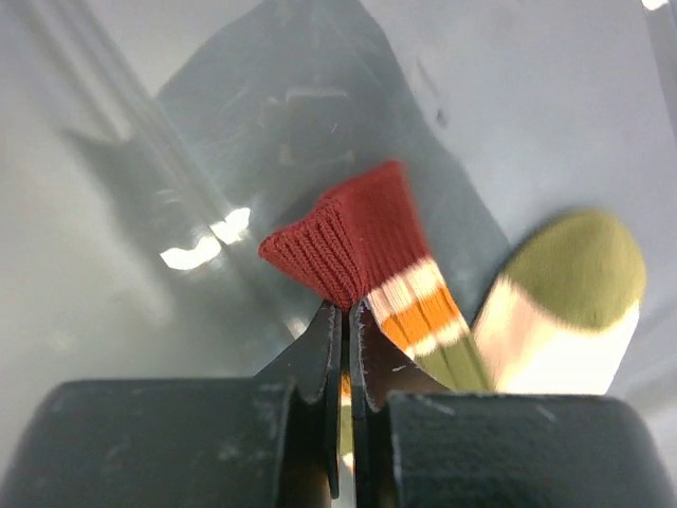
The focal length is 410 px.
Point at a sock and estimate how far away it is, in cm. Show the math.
Position in the image: (555, 323)
Opposite edges: (498, 277), (629, 337)
Apparent size = sqrt((629 - 498)**2 + (337 - 277)**2) = 144 px
Actual size ~ 5.8 cm
Depth = focal length * actual size / apparent size = 410 * 5.8 / 144 = 16.5 cm
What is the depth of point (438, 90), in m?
0.15
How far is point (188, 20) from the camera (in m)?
0.14
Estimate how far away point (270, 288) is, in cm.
16.3
